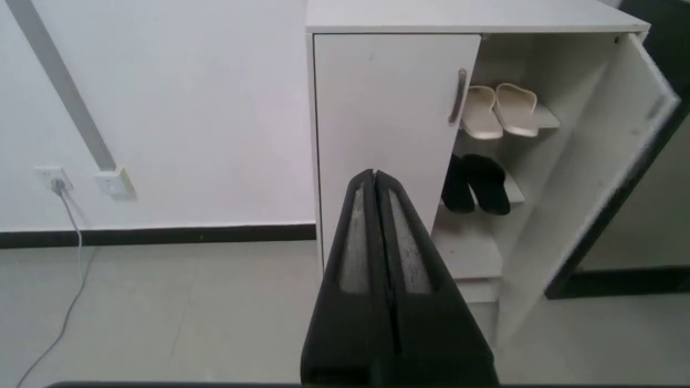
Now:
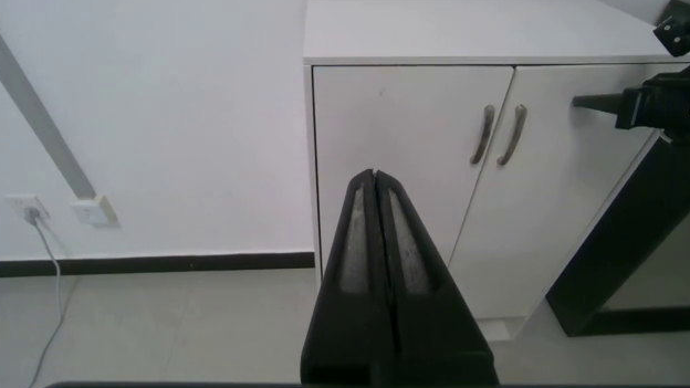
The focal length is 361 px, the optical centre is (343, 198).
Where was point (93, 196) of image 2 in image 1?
[114, 168]
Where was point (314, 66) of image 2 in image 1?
[315, 34]
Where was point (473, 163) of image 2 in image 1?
[451, 121]
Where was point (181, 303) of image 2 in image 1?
[193, 270]
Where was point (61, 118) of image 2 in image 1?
[89, 94]
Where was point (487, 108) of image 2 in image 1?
[460, 72]
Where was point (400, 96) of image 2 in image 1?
[386, 60]
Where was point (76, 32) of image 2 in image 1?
[107, 15]
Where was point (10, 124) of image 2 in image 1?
[44, 99]
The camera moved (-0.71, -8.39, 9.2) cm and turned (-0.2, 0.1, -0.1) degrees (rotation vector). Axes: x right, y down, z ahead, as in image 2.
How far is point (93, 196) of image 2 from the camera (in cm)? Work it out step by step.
Same point in image 1: (114, 168)
Lens distortion: small
Without the rotation = (114, 168) rotated by (0.2, -0.1, 0.1) degrees = (113, 166)
Parallax in y = 166 - 196 = -30 px
Pixels from centre = 166 - 198 = -32 px
Depth = (focal length · move down - pixels from centre · move ahead) / parallax = (361 · (-8.39) - (-32) · 9.2) / (-30) = (-3028.79 - (-294.4)) / (-30) = -2734.39 / (-30) = 91.1 cm
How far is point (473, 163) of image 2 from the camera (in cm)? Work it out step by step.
Same point in image 1: (451, 121)
Lens distortion: small
Without the rotation = (451, 121) rotated by (0.2, -0.1, 0.1) degrees = (451, 120)
Parallax in y = 120 - 163 = -43 px
Pixels from centre = 120 - 198 = -78 px
Depth = (focal length · move down - pixels from centre · move ahead) / parallax = (361 · (-8.39) - (-78) · 9.2) / (-43) = (-3028.79 - (-717.6)) / (-43) = -2311.19 / (-43) = 53.7 cm
